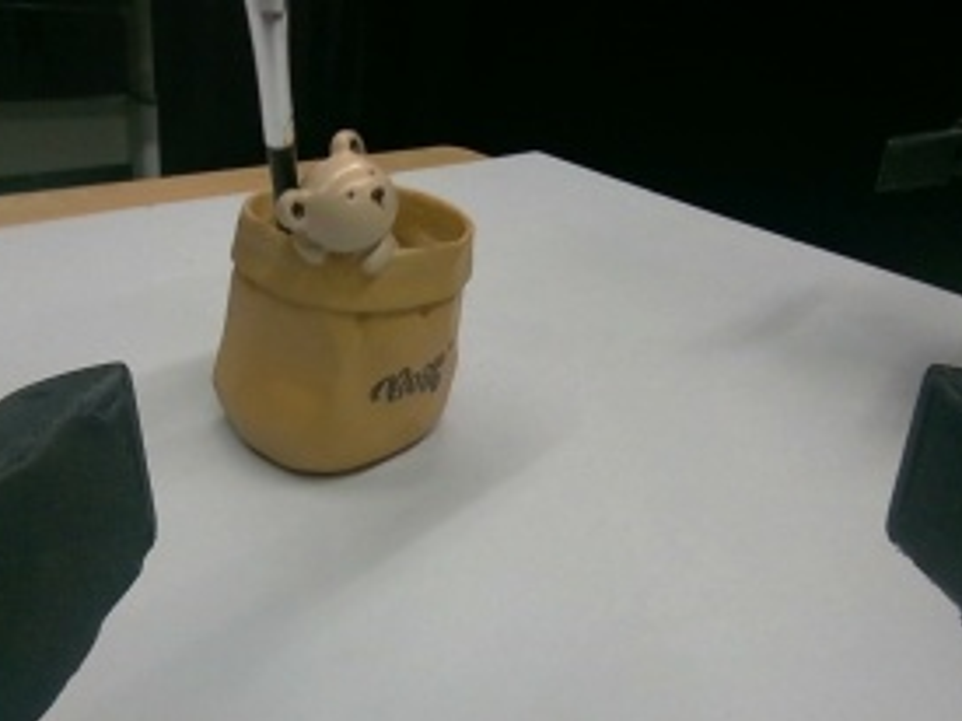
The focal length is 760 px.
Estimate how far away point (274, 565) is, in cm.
21.8
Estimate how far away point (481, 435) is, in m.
0.29
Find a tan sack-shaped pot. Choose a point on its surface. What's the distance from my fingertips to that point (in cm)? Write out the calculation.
Where the fingertips would meet: at (533, 433), depth ≈ 11.2 cm
Tan sack-shaped pot: at (337, 351), depth ≈ 23.0 cm
Forward = object depth − fingertip depth = 23.0 − 11.2 = 11.8 cm
Right of the fingertips ≈ -4.9 cm
Down from the fingertips ≈ -2.3 cm
Distance = √(forward² + right² + down²) = √(11.8² + (-4.9)² + (-2.3)²) = 13.0 cm
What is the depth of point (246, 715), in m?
0.18
